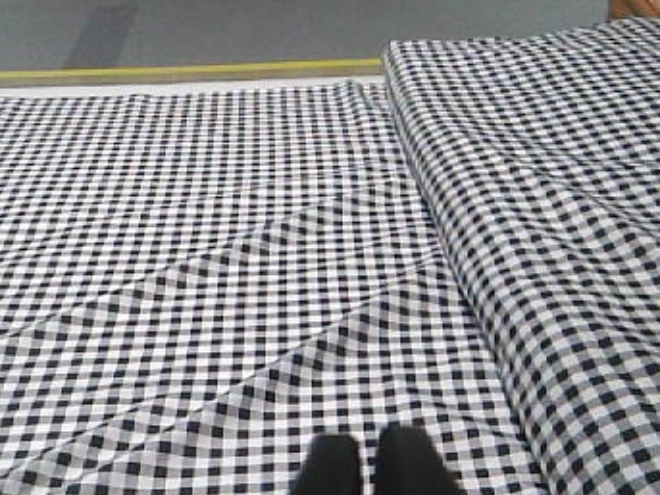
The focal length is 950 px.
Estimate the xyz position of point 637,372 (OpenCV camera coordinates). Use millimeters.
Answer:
(228, 93, 695)

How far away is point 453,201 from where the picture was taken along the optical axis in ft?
3.303

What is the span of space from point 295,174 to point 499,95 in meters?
0.285

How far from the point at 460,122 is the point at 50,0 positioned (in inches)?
123.20

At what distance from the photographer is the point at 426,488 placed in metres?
0.099

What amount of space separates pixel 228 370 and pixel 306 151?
48.9 cm

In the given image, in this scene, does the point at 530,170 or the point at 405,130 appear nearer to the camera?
the point at 530,170

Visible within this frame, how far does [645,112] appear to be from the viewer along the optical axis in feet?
3.697

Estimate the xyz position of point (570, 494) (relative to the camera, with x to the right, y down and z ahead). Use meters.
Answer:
(0.167, 0.172, 0.654)

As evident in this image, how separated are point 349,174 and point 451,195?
231 millimetres

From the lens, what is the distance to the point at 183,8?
375.1cm

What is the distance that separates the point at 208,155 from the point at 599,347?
0.702 meters

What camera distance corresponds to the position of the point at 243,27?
3.532m

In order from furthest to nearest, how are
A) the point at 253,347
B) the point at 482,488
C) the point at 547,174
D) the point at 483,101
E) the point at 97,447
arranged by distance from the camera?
the point at 483,101
the point at 547,174
the point at 253,347
the point at 97,447
the point at 482,488

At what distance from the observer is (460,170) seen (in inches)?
41.15

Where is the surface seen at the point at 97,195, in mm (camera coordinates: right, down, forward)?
(-287, -64, 1191)

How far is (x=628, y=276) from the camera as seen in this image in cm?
83.1

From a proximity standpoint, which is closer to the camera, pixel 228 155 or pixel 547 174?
pixel 547 174

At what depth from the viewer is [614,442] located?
0.646 m

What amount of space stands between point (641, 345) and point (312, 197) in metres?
0.530

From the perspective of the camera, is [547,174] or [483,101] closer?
[547,174]

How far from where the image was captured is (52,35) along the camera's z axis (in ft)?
11.552

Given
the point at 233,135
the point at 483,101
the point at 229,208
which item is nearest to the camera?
the point at 229,208
